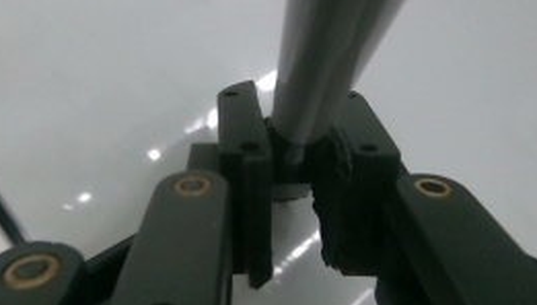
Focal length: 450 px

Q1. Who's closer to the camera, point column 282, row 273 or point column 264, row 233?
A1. point column 264, row 233

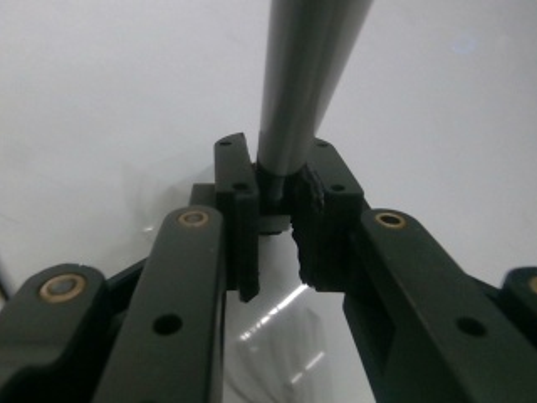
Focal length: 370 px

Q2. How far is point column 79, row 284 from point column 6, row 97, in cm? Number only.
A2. 6.2

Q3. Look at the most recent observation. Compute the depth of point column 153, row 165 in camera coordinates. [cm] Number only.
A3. 10.5

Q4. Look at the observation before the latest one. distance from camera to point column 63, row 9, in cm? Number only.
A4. 10.6

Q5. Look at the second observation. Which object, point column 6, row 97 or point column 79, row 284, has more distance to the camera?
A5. point column 6, row 97

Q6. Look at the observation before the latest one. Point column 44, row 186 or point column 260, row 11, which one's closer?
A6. point column 44, row 186

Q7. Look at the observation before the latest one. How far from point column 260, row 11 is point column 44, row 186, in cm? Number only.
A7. 7.4

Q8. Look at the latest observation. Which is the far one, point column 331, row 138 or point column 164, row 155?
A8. point column 331, row 138

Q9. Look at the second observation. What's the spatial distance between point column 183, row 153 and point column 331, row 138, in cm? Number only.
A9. 6.0

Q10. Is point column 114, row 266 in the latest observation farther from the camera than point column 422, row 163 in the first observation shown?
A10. no

